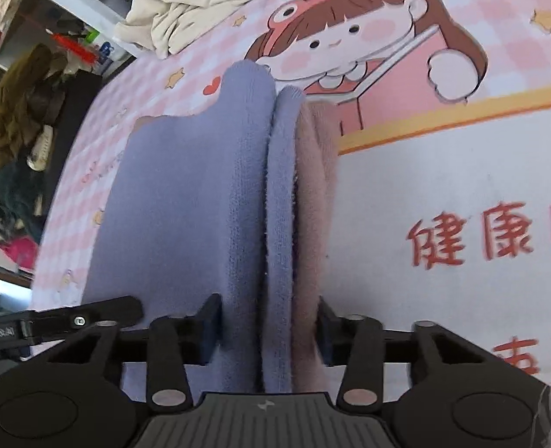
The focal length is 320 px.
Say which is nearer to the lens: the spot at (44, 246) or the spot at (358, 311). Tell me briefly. Should be the spot at (358, 311).
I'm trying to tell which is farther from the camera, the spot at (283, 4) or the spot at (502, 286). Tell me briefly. My answer is the spot at (283, 4).
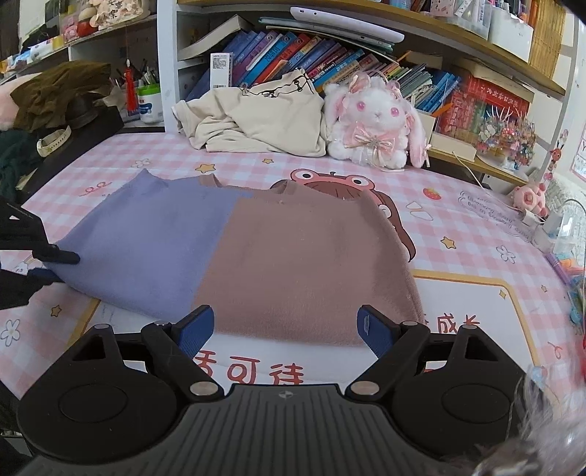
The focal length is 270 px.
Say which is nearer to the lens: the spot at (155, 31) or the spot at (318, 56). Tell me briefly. Should be the spot at (318, 56).
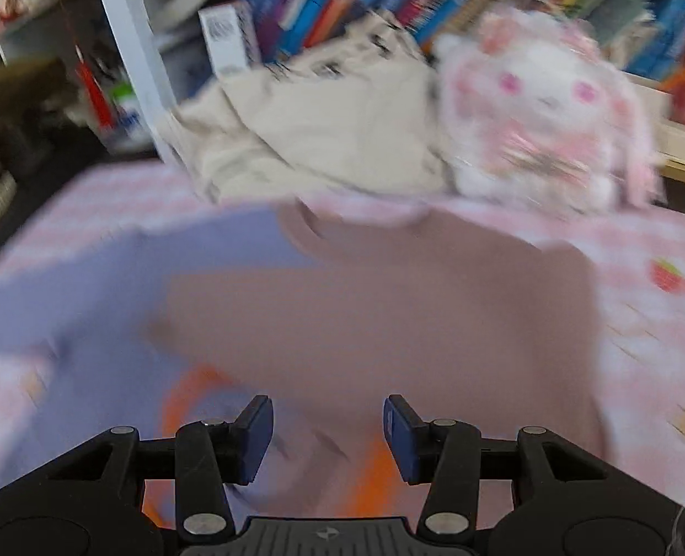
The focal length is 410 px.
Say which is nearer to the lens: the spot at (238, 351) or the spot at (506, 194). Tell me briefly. Should be the spot at (238, 351).
